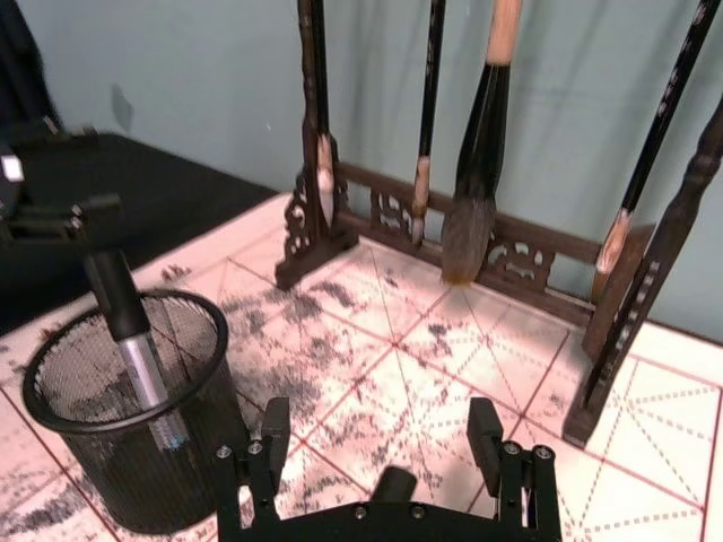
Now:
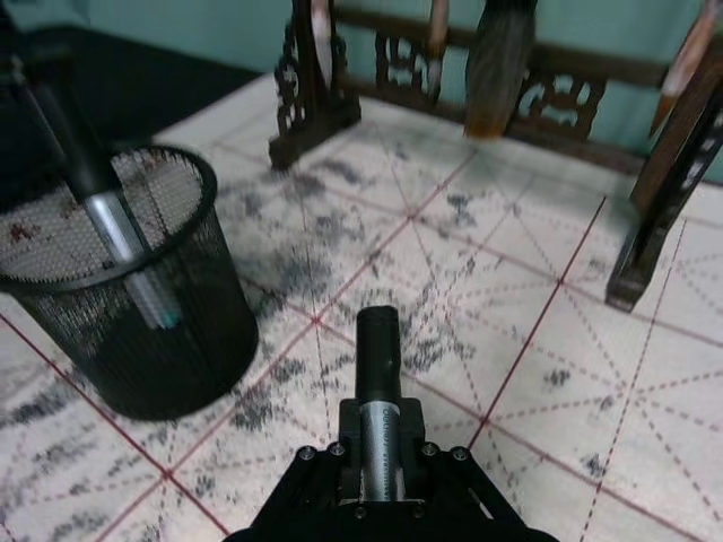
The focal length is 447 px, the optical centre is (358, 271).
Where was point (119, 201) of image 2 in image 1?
[146, 341]
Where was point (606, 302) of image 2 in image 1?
[562, 438]
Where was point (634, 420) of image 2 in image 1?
out of view
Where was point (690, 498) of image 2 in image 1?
out of view
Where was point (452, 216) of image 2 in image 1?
[431, 345]
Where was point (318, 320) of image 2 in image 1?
[305, 441]
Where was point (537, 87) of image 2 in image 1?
[501, 247]
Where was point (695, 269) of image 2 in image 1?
[643, 409]
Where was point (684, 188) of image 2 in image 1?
[617, 348]
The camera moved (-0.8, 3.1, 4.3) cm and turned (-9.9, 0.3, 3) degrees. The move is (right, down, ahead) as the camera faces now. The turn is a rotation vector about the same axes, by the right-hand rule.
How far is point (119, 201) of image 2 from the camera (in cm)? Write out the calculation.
Match in image 1: (146, 341)
Lens distortion: small
Without the rotation = (146, 341) rotated by (9.9, -0.3, -3) degrees = (148, 274)
Disparity in y = 274 - 201 = 73 px
Pixels from centre = 274 - 271 = 3 px
Depth = (focal length * move down - pixels from centre * move ahead) / disparity = (447 * 3.1 - 3 * 4.3) / 73 = (1385.7 - 12.9) / 73 = 1372.8 / 73 = 18.8 cm
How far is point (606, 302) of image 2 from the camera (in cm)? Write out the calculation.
Match in image 1: (562, 438)
Lens distortion: small
Without the rotation = (562, 438) rotated by (9.9, -0.3, -3) degrees = (556, 344)
Disparity in x = 556 - 606 = -50 px
Pixels from centre = 556 - 358 = 198 px
Depth = (focal length * move right - pixels from centre * move ahead) / disparity = (447 * (-0.8) - 198 * 4.3) / (-50) = (-357.6 - 851.4) / (-50) = -1209 / (-50) = 24.2 cm
